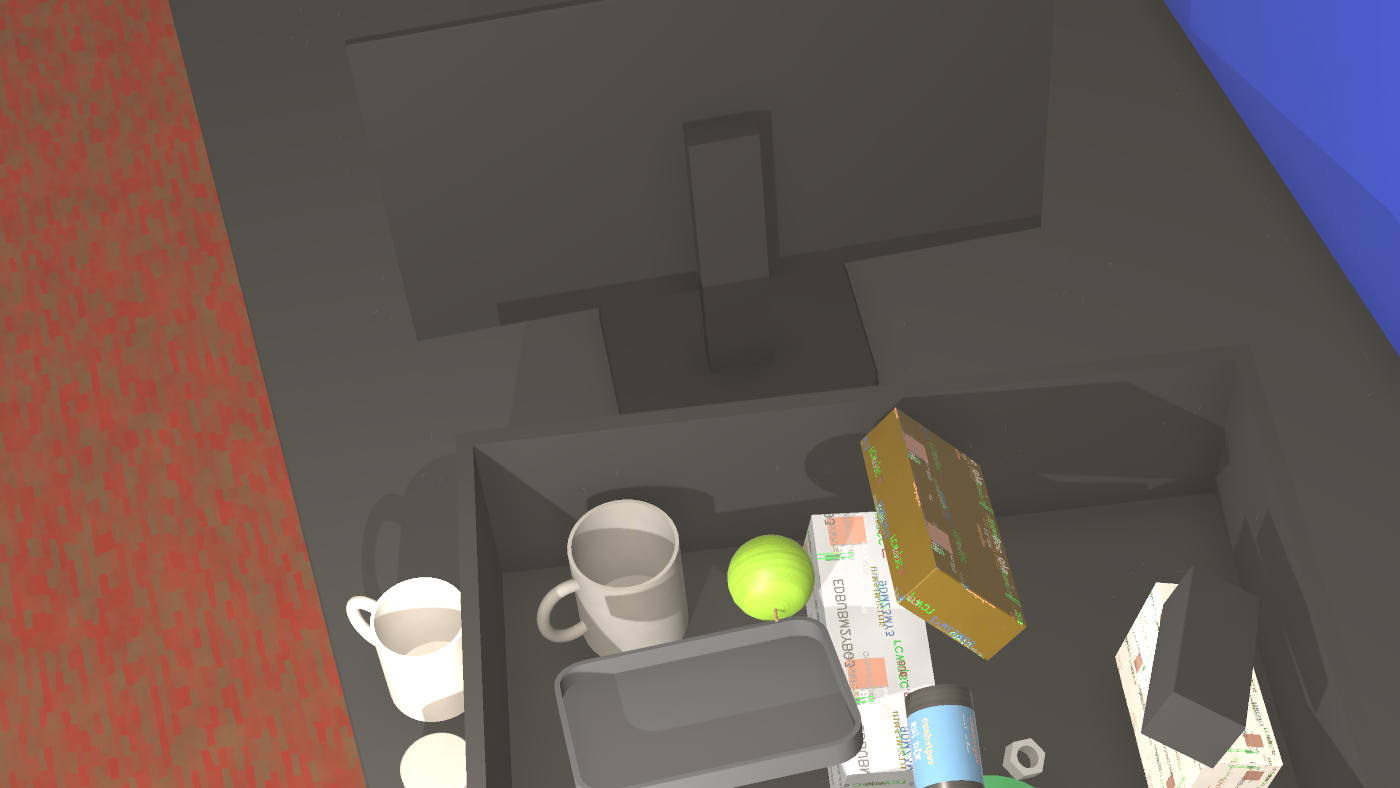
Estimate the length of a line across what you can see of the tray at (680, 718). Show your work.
Actual span ≈ 19.9 cm
Edge pixels: (566, 743), (847, 683)
Span in pixels = √((847 − 566)² + (743 − 683)²) = 287 px
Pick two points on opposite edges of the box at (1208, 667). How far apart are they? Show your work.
Actual span ≈ 6.5 cm
Edge pixels: (1154, 658), (1251, 675)
Span in pixels = √((1251 − 1154)² + (675 − 658)²) = 98 px
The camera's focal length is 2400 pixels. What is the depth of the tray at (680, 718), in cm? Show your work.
Distance from the camera = focal length × actual span ÷ span in pixels = 2400 × 19.9 ÷ 287 = 166.4 cm
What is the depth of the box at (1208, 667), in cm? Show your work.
Distance from the camera = focal length × actual span ÷ span in pixels = 2400 × 6.5 ÷ 98 = 159.2 cm
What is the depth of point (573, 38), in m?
1.755
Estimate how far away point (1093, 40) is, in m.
2.272
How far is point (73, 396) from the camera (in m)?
3.091
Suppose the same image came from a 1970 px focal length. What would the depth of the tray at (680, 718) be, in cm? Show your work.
Distance from the camera = focal length × actual span ÷ span in pixels = 1970 × 19.9 ÷ 287 = 136.6 cm
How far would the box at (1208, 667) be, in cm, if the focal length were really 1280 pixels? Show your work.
Distance from the camera = focal length × actual span ÷ span in pixels = 1280 × 6.5 ÷ 98 = 84.9 cm
